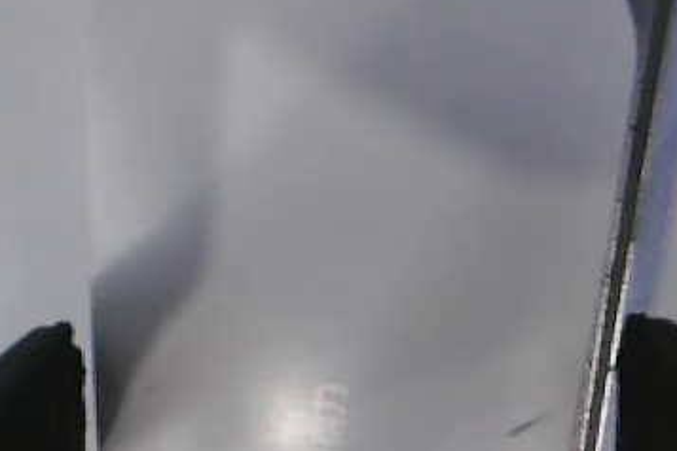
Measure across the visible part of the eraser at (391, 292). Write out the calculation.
Physical size ≈ 5.8 cm
Edges: (97, 281), (596, 300)
Size in the image = sqrt((596 - 97)^2 + (300 - 281)^2) = 499 px
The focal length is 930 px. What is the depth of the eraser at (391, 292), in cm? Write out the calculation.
Distance = focal length * physical size / size in the image = 930 * 5.8 / 499 = 10.8 cm
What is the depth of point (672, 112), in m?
0.129
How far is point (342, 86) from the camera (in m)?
0.100
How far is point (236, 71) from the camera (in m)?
0.101
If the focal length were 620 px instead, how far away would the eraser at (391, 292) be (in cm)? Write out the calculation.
Distance = focal length * physical size / size in the image = 620 * 5.8 / 499 = 7.2 cm
